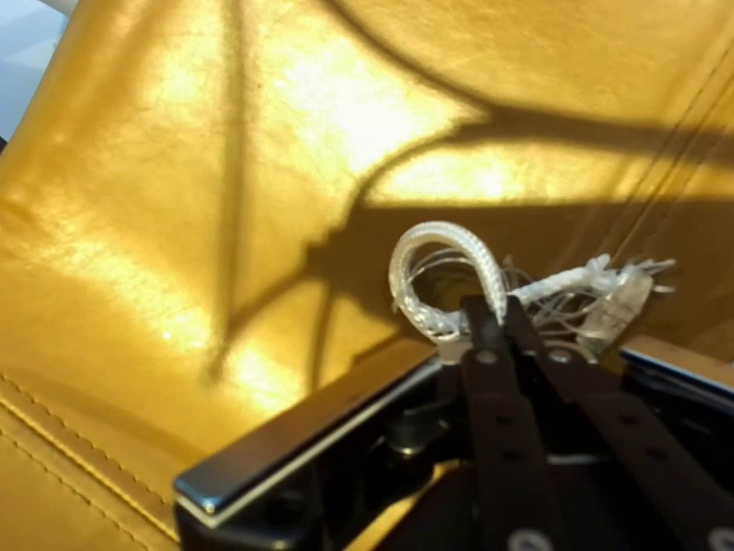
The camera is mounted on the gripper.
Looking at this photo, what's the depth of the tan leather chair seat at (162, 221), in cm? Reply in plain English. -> The camera sees the tan leather chair seat at (162, 221) at a depth of 20.9 cm.
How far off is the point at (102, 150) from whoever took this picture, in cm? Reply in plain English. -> Seen from the camera, the point at (102, 150) lies at a depth of 21.3 cm.
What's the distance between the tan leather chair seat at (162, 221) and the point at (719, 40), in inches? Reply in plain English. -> The tan leather chair seat at (162, 221) and the point at (719, 40) sit about 7.6 in from each other.
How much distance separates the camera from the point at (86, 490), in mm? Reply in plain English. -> In camera coordinates, the point at (86, 490) has a depth of 191 mm.
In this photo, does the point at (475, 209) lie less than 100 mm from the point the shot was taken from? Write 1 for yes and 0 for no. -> 0
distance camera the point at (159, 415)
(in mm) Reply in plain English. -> The range from the camera to the point at (159, 415) is 200 mm.
